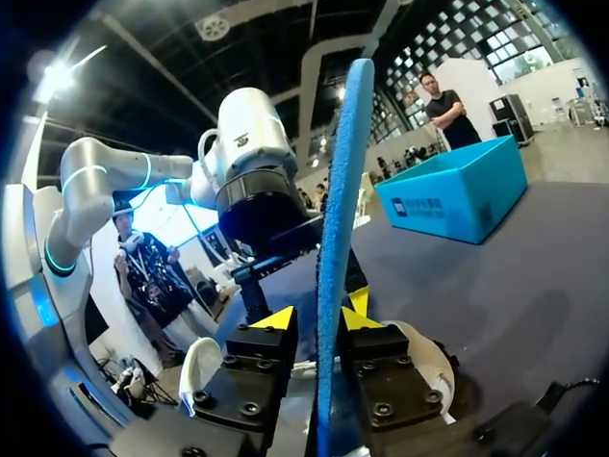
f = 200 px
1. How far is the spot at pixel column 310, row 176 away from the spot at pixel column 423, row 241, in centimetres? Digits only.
692.0
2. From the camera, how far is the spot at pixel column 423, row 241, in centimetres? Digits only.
40.3
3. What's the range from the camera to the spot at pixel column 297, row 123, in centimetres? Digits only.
673.6
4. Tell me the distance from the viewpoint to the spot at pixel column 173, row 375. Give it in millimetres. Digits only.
1588
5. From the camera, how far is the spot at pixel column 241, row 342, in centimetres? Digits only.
7.2
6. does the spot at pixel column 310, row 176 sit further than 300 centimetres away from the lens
Yes
